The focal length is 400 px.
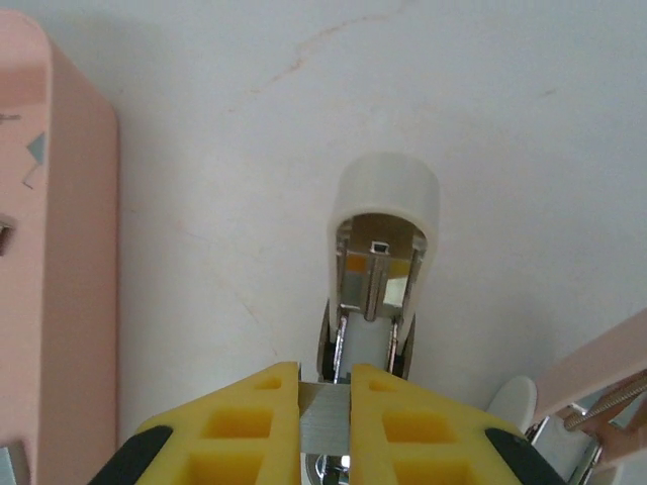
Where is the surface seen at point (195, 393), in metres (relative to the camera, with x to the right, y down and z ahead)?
(-0.045, 0.055, 0.143)

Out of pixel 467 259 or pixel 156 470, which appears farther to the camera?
pixel 467 259

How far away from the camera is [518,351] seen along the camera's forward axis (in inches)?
5.20

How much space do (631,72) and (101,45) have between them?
21.0 cm

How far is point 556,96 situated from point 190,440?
0.158m

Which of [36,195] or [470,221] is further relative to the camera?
[36,195]

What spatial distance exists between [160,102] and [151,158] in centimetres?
2.4

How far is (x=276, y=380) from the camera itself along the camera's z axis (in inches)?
3.22

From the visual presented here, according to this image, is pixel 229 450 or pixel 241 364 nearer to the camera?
pixel 229 450

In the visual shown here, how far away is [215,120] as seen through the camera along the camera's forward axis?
158 millimetres

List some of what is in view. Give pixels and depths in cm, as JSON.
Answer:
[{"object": "stapler", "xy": [384, 222], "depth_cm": 7.7}]

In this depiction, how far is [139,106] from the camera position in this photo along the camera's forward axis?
0.536 feet

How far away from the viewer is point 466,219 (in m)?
0.141

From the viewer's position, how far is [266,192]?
151mm

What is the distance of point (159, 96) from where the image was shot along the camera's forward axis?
0.535 feet

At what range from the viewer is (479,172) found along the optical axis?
0.468ft

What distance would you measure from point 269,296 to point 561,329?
3.95 inches

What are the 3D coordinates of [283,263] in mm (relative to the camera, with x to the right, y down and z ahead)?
(-14, 8, 146)
